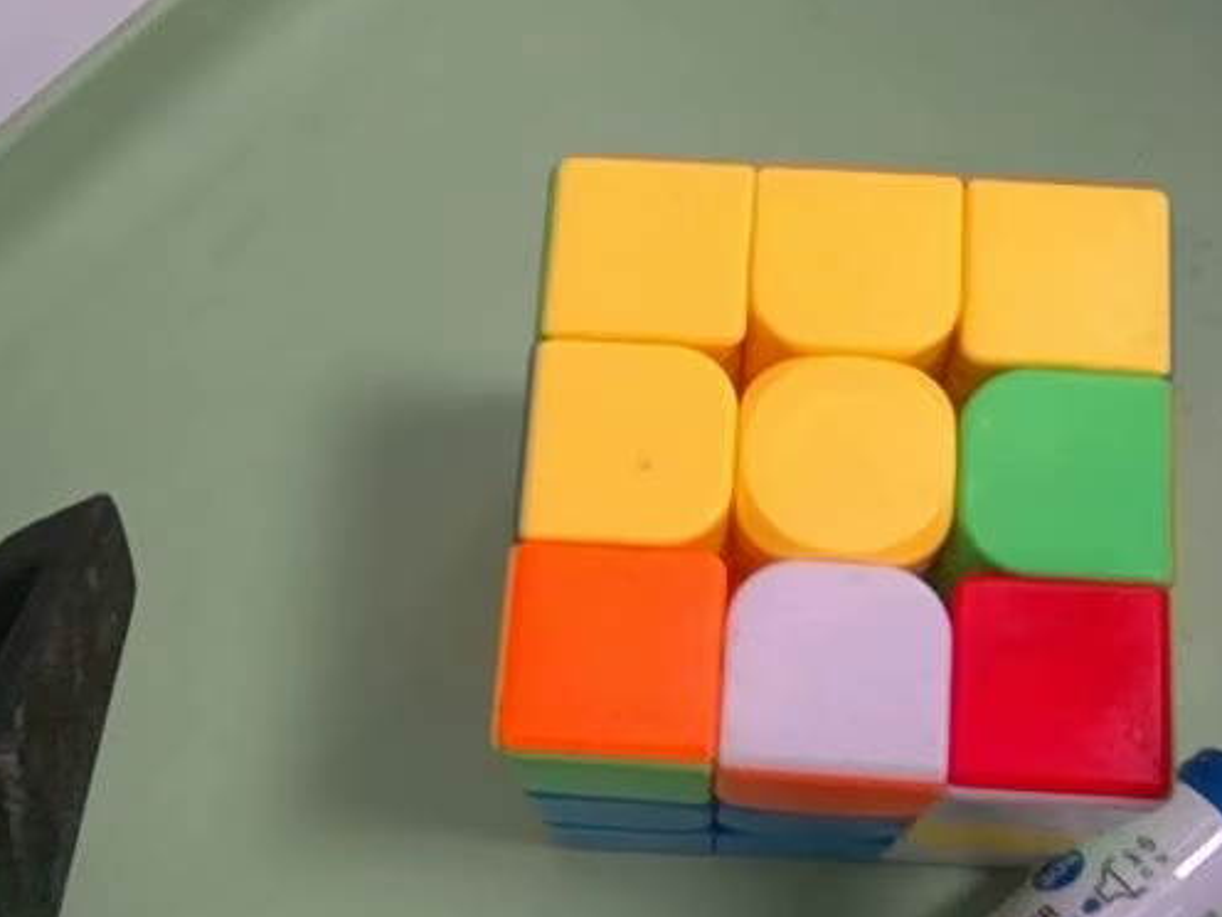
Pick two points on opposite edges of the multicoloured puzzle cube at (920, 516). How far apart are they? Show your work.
Physical size ≈ 5.4 cm
Opposite edges: (523, 499), (1173, 528)
Size in the image = √((1173 - 523)² + (528 - 499)²) = 651 px
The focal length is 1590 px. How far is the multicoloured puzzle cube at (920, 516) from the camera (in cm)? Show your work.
Distance = focal length · physical size / size in the image = 1590 · 5.4 / 651 = 13.2 cm
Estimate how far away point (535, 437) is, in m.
0.137
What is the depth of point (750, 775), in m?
0.130
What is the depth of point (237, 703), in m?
0.190
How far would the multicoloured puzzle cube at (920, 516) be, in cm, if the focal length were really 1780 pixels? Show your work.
Distance = focal length · physical size / size in the image = 1780 · 5.4 / 651 = 14.8 cm
